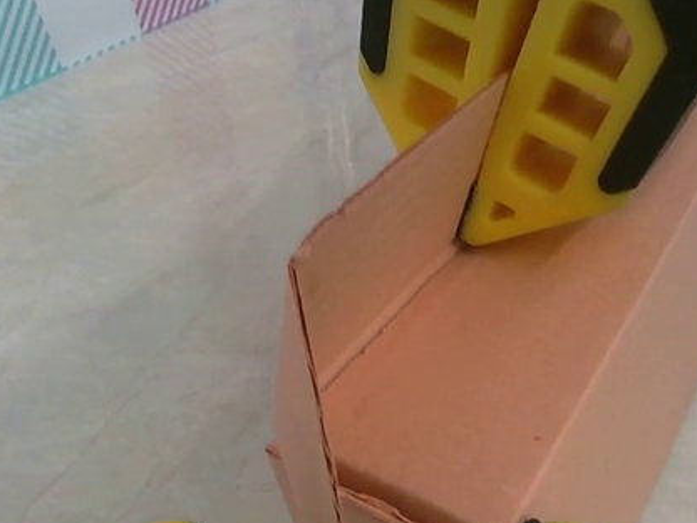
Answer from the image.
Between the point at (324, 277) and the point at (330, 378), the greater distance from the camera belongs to the point at (330, 378).
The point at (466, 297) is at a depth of 12.0 cm.
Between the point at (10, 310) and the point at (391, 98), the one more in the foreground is the point at (391, 98).
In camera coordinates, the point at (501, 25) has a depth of 10.3 cm.
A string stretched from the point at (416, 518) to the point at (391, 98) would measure 7.4 cm.
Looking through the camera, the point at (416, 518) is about 8.9 cm away.
